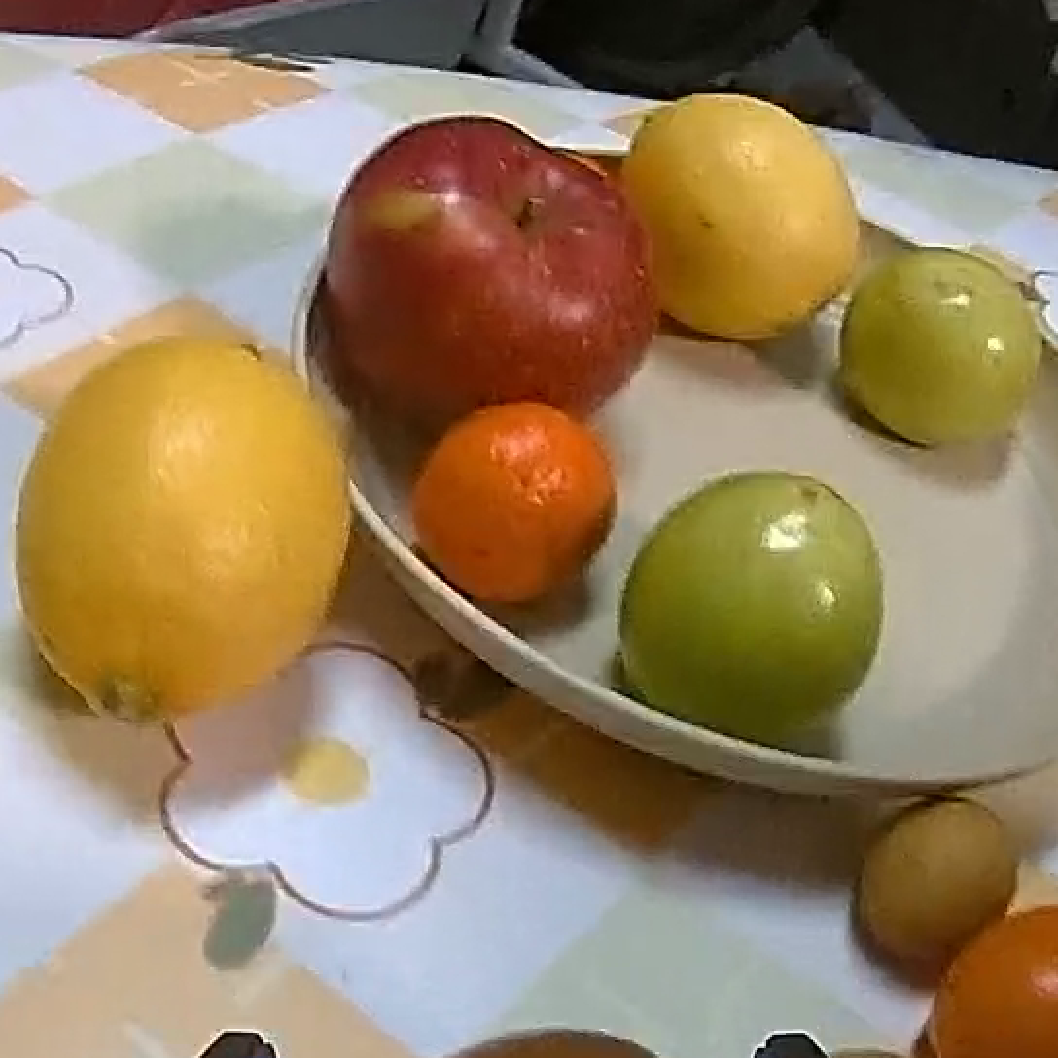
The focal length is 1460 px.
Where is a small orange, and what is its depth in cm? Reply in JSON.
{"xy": [510, 502], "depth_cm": 25.2}
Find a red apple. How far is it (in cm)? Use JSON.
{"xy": [489, 267], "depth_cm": 25.5}
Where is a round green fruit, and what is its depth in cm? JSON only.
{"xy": [757, 582], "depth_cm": 23.8}
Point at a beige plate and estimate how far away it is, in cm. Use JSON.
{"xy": [1027, 557], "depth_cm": 32.0}
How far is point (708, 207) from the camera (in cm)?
31.1
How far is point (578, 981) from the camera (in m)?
0.232
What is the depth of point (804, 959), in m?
0.244
